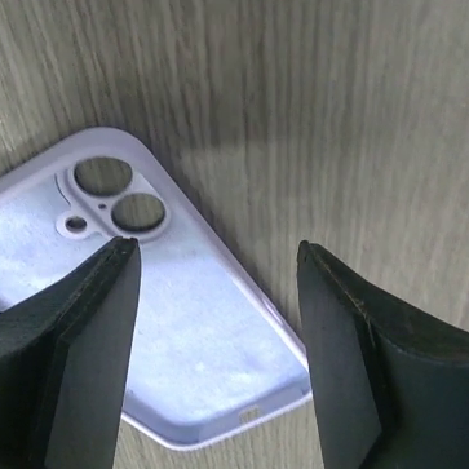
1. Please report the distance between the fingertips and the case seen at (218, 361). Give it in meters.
0.074 meters.
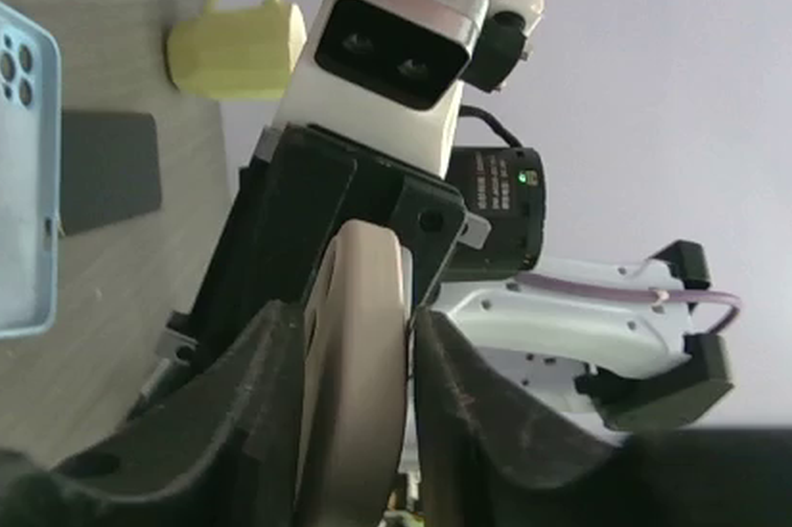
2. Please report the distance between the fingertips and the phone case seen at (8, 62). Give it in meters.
0.334 meters.
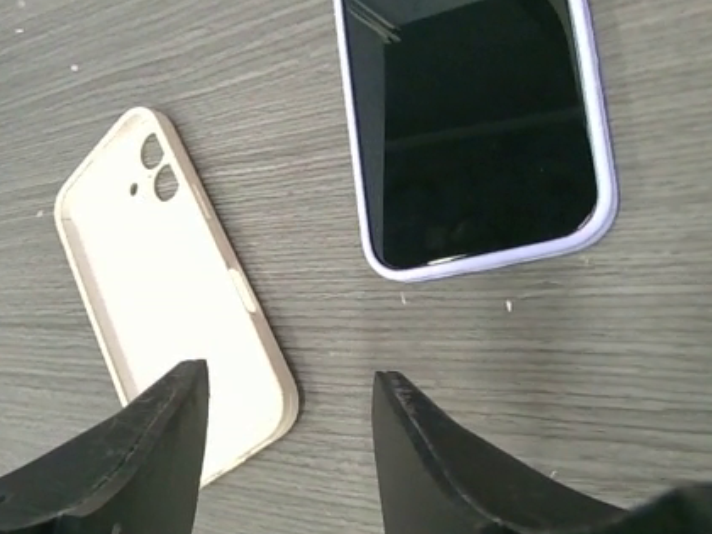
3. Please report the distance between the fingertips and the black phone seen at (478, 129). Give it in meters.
0.100 meters.
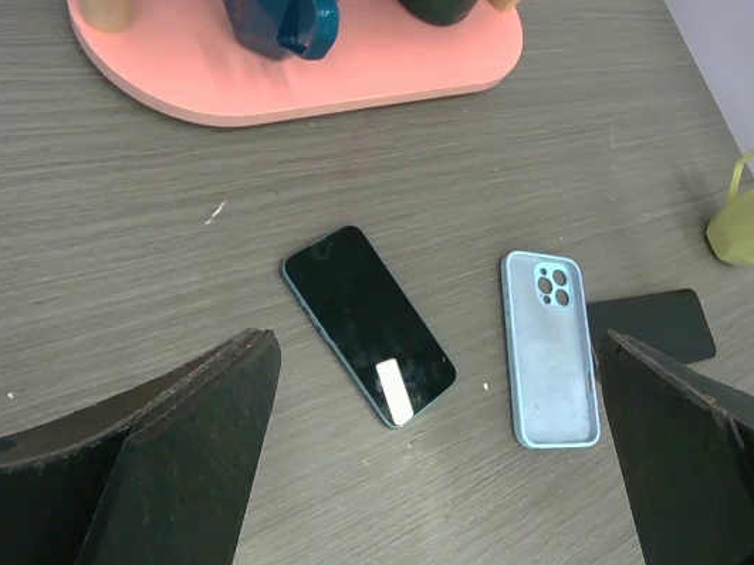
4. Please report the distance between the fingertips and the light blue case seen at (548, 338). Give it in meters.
0.347 meters.
